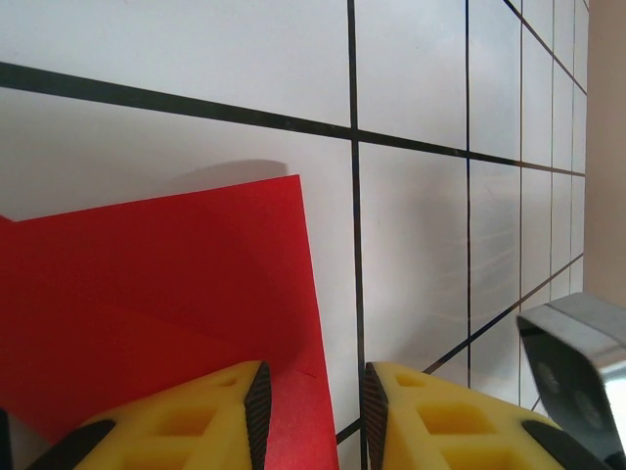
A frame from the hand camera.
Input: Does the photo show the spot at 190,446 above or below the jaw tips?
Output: below
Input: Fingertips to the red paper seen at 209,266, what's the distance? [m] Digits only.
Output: 0.038
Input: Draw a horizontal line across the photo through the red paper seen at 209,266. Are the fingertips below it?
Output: yes
